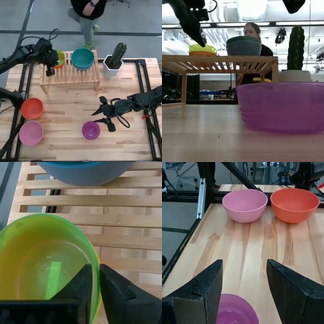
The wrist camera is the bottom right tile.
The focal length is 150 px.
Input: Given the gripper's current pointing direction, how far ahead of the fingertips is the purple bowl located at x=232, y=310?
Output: 0.139 m
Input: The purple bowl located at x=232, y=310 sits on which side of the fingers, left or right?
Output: Left
